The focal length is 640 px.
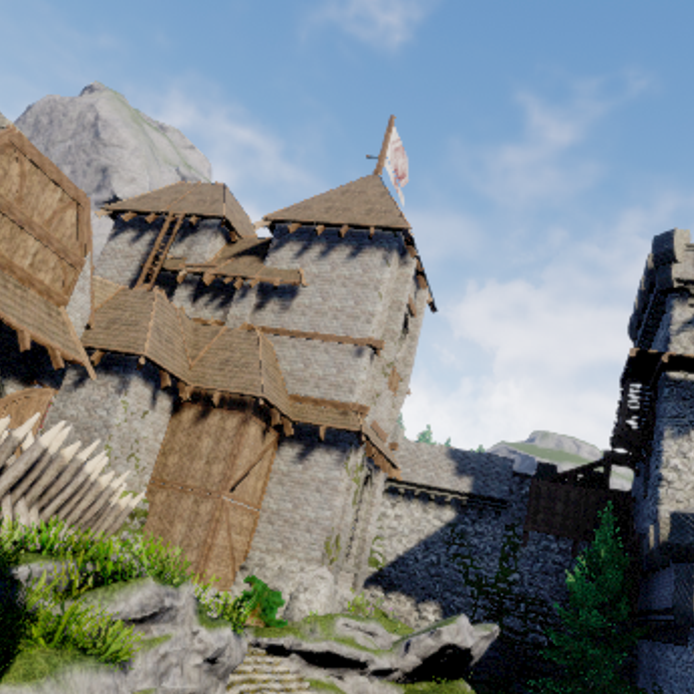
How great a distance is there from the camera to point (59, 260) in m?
18.1

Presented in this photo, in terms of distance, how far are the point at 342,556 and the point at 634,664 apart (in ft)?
64.3

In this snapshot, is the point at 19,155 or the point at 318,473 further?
the point at 318,473

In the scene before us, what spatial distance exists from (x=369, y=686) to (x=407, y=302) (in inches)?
598

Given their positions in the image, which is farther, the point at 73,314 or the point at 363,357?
the point at 363,357

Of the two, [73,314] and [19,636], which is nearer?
[19,636]

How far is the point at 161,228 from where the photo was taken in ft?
104

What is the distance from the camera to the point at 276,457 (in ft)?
83.9

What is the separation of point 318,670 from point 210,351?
12.2 m

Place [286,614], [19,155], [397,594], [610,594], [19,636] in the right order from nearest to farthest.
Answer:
[19,636] → [19,155] → [286,614] → [610,594] → [397,594]

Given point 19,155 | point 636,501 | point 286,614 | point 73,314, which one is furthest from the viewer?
point 636,501

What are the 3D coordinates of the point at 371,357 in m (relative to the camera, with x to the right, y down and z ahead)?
(1.05, 0.40, 26.48)

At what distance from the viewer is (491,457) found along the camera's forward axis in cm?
3908

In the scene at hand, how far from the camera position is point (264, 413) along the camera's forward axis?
24252 millimetres

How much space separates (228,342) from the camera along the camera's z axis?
25853 mm

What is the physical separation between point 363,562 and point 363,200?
53.9 ft

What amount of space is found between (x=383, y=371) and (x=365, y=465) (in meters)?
4.02

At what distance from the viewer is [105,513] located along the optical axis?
46.5 ft

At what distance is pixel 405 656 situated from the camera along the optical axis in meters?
24.7

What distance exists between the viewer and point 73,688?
312 inches

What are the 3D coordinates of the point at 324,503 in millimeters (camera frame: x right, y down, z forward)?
(-784, 5891, 24319)

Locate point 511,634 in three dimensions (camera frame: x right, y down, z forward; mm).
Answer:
(9250, 15995, 35580)

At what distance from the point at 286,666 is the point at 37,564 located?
523 inches
